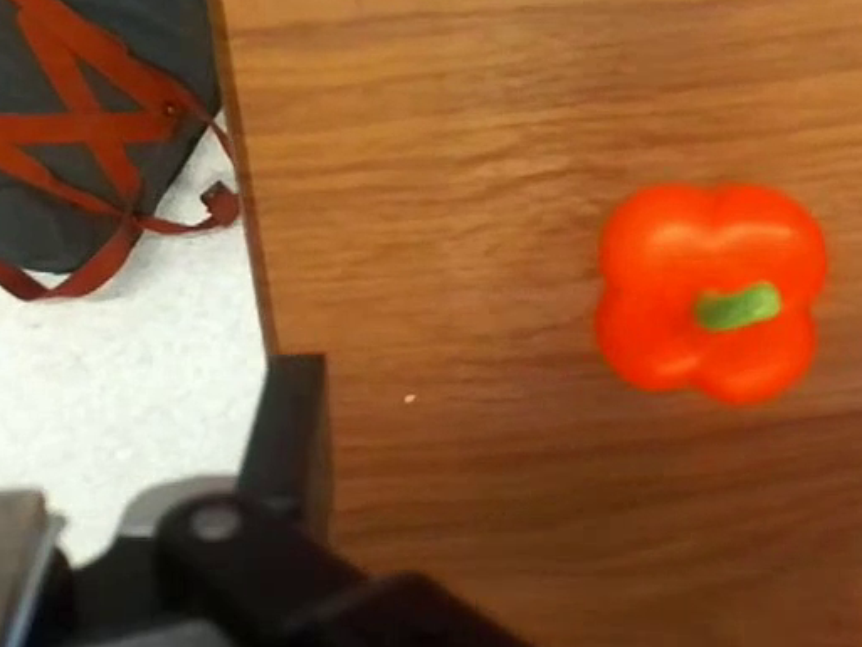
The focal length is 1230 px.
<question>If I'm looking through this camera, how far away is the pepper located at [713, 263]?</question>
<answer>25.3 centimeters</answer>
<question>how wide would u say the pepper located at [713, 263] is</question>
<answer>4.3 centimeters</answer>
